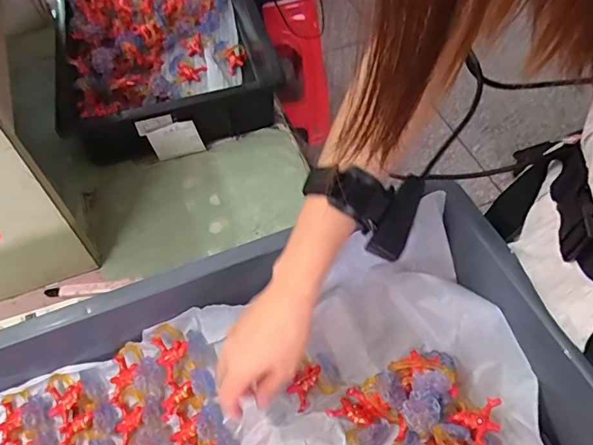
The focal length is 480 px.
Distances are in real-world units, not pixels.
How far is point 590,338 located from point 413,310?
169 mm

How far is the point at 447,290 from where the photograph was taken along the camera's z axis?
504 mm

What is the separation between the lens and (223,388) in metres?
0.386

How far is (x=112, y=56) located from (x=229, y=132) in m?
0.234

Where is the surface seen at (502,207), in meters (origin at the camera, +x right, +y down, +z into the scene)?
(0.194, -0.012, 0.469)

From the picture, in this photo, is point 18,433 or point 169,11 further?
point 169,11

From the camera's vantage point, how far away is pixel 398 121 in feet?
1.231

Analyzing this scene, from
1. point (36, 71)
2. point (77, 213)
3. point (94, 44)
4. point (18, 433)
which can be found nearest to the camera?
point (18, 433)

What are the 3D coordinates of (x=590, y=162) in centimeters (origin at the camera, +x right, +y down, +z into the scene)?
(19.7, -3.9, 34.0)

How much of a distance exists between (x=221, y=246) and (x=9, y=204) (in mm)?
252

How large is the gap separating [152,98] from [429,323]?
1.744 ft

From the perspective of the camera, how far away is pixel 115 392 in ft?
1.554

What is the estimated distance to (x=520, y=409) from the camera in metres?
0.451

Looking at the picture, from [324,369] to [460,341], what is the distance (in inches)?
5.52

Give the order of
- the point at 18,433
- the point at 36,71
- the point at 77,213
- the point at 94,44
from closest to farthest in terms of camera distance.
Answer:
the point at 18,433
the point at 77,213
the point at 94,44
the point at 36,71

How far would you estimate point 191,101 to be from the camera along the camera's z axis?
659 millimetres

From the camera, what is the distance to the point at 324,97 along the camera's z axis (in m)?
1.770

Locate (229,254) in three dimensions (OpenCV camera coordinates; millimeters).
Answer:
(-67, 34, 474)

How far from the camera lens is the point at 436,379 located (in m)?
0.425

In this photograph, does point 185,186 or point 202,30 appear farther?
point 202,30

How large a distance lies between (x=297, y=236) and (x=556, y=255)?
19.9 centimetres

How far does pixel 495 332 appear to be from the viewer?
0.471m
